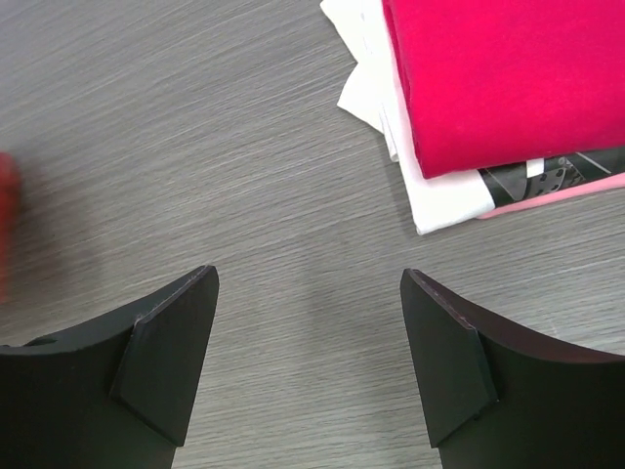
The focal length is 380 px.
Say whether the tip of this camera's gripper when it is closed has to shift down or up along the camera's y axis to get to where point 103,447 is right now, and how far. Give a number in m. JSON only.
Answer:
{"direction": "down", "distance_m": 0.024}

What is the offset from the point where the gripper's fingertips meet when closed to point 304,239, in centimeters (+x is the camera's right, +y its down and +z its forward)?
(-0.4, -1.4, 11.4)

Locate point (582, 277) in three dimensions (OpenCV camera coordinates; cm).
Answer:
(14.7, 2.3, 20.7)

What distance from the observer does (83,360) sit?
66 mm

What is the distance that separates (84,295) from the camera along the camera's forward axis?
1.023 ft

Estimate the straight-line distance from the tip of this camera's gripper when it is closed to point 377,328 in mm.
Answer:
102

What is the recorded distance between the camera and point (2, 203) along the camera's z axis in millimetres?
359

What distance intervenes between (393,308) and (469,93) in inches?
4.99

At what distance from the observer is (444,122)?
17.5cm

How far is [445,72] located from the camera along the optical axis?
0.18m

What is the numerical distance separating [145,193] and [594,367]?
1.076ft

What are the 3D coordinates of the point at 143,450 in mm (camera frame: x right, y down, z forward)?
(-40, 51, 90)

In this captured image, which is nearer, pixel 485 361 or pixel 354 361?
pixel 485 361

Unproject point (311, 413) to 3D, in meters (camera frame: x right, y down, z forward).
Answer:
(-0.002, 0.110, 0.232)

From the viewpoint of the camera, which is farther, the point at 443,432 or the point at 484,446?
the point at 443,432

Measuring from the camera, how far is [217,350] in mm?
263

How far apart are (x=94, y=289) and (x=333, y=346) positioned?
206mm

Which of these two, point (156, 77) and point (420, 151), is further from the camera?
point (156, 77)

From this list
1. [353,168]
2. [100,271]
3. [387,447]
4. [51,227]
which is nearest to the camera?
[387,447]

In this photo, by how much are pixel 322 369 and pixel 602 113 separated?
0.643 feet

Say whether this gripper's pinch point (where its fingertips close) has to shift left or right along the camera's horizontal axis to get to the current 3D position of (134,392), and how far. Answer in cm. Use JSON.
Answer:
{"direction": "left", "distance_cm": 3.7}

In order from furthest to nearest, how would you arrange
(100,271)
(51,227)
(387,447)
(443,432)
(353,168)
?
1. (51,227)
2. (100,271)
3. (353,168)
4. (387,447)
5. (443,432)

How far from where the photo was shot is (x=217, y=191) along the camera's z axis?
0.30 metres

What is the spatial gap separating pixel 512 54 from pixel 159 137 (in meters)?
0.27

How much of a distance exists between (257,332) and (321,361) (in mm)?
48

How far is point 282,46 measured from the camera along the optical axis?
315 mm

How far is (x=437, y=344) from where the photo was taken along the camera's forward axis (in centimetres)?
10.8
